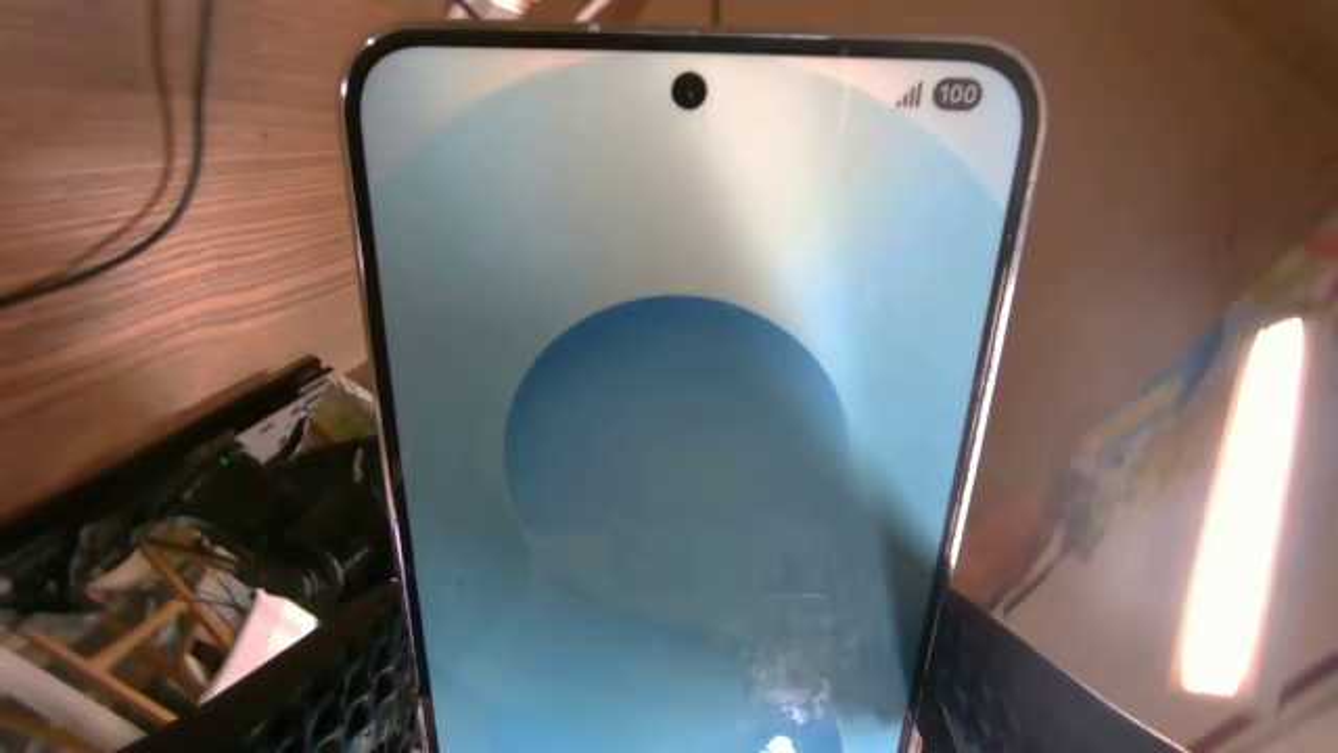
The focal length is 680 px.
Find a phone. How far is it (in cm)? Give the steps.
Location: (690, 220)
Edge pixels: (379, 391), (987, 391)
Apparent span = 987 − 379 = 608 px
Real span ≈ 7.1 cm
Depth = focal length × real span / apparent span = 680 × 7.1 / 608 = 7.9 cm
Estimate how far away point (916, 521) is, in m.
0.09
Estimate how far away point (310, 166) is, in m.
0.42
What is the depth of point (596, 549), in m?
0.09
